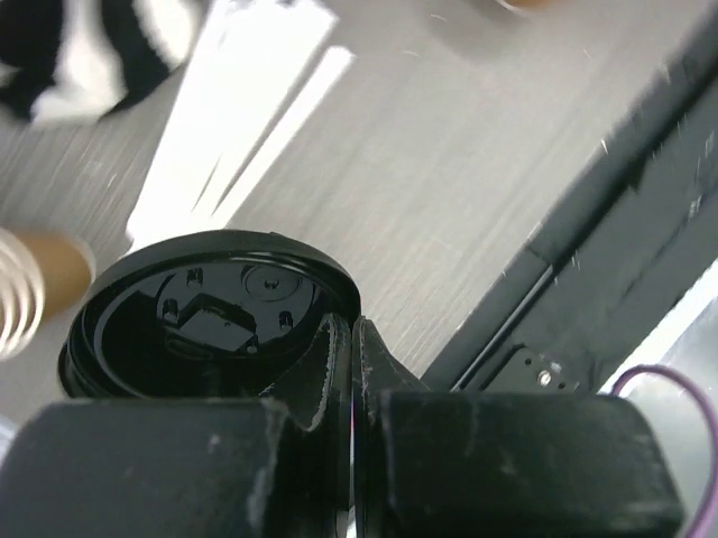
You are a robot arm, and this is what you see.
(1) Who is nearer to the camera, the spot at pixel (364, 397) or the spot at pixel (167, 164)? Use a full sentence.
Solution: Of the spot at pixel (364, 397) and the spot at pixel (167, 164), the lower depth value goes to the spot at pixel (364, 397).
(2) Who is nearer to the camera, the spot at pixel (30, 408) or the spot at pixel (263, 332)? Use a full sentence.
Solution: Of the spot at pixel (30, 408) and the spot at pixel (263, 332), the lower depth value goes to the spot at pixel (263, 332).
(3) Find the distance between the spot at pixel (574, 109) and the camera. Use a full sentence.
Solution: The range from the camera to the spot at pixel (574, 109) is 0.36 m.
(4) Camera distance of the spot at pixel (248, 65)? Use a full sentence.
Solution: The scene depth at the spot at pixel (248, 65) is 0.35 m.
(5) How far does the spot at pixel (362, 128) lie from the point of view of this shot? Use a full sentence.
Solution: From the look of it, the spot at pixel (362, 128) is 0.36 m from the camera.
